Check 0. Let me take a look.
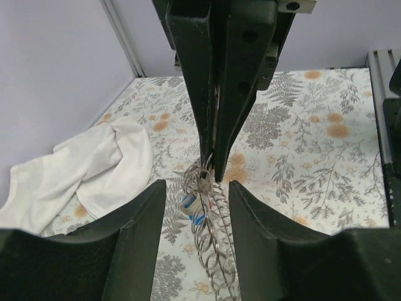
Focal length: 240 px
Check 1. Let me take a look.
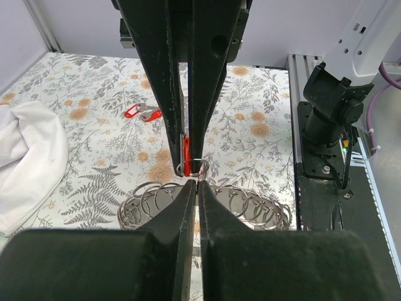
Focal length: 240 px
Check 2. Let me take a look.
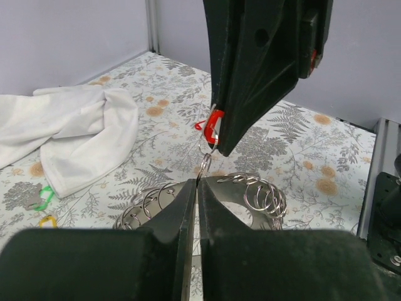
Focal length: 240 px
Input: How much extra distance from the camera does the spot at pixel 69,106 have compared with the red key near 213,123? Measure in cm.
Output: approximately 34.7 cm
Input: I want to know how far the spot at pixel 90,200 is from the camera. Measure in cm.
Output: approximately 40.5 cm
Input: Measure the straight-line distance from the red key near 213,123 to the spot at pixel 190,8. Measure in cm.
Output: approximately 69.3 cm
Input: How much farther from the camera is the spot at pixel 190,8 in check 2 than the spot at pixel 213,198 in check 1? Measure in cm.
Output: 60.7 cm
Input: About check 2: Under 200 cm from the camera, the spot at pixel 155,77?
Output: yes
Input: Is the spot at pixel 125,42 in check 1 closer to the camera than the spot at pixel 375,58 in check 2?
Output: yes
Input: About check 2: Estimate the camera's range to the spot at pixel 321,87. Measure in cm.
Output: approximately 65.1 cm
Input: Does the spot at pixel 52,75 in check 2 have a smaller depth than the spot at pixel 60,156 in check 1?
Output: no
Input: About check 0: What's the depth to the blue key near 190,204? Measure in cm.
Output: approximately 18.6 cm
